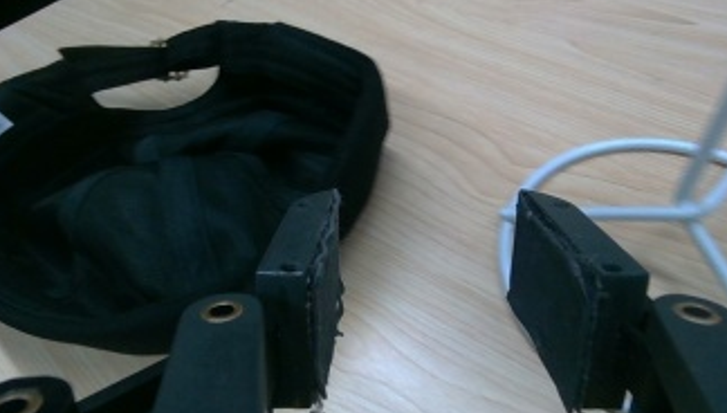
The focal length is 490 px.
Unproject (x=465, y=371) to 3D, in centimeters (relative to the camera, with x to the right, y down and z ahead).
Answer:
(3.7, 6.0, 17.8)

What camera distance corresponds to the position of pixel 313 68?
241mm

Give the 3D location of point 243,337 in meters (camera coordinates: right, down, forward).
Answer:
(-0.016, 0.017, 0.065)

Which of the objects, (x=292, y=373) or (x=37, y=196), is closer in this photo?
(x=292, y=373)

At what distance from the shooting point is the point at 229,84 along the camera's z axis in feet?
0.90

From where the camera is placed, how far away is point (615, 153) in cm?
22.9

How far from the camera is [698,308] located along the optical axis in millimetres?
66

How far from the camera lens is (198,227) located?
207mm

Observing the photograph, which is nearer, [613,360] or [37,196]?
[613,360]

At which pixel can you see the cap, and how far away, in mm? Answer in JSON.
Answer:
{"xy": [115, 198], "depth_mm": 217}

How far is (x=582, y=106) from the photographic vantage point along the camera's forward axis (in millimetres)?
254

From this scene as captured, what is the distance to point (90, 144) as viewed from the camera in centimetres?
27.5

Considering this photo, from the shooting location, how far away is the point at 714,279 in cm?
18.2

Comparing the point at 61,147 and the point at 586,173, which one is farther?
the point at 61,147

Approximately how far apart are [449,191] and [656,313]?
0.17 m

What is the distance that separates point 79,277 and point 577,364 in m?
0.22

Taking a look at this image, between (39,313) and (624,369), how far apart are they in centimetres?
18.9

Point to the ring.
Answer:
(638,147)

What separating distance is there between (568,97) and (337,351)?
0.595 ft
